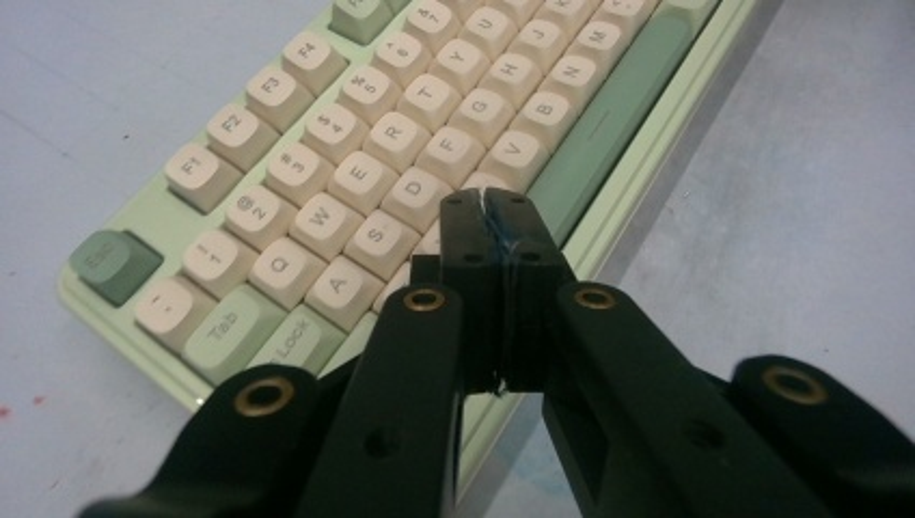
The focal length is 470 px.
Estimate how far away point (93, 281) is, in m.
0.136
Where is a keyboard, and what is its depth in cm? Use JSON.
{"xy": [357, 162], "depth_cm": 15.2}
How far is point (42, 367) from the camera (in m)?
0.168
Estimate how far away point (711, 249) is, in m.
0.159
